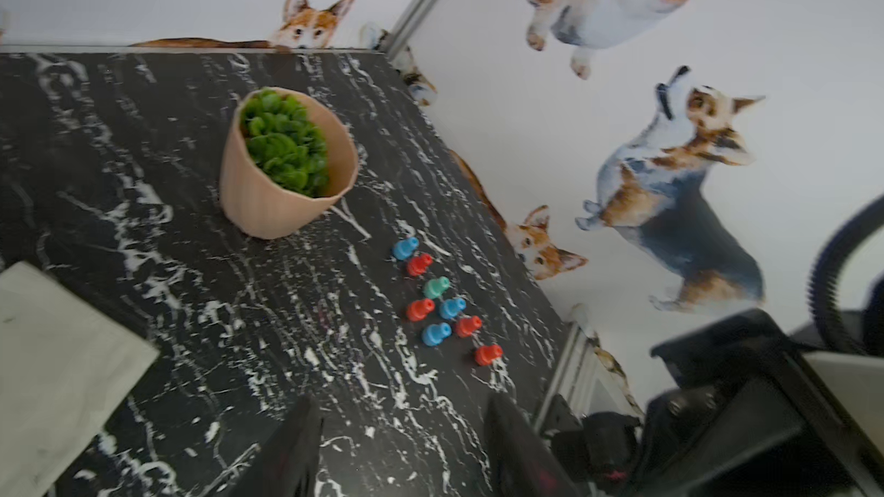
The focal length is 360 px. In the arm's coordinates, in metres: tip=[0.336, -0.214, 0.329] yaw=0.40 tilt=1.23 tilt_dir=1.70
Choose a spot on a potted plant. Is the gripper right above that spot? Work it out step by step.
Potted plant: pixel (286, 161)
Going straight down, the gripper lands at: (173, 486)
Gap right in the picture ≈ -0.006 m (as if seen from straight overhead; perspective puts the point's pixel right of the landing spot)
Gap up in the picture ≈ 0.246 m
Picture right, in the arm's axes = (cos(yaw), sin(yaw)) = (cos(0.40), sin(0.40)) = (0.921, 0.389)
Picture up, in the arm's axes = (-sin(yaw), cos(yaw)) = (-0.389, 0.921)
Move = gap right × picture right + gap up × picture up = -0.006 × (0.921, 0.389) + 0.246 × (-0.389, 0.921) = (-0.101, 0.224) m
Goal = tip + move = (0.336, -0.214) + (-0.101, 0.224) = (0.235, 0.010) m
Distance to move = √((-0.101)² + 0.224²) = 0.246 m
Lined up (within 0.02 m)? 0.246 ≥ 0.02, so no
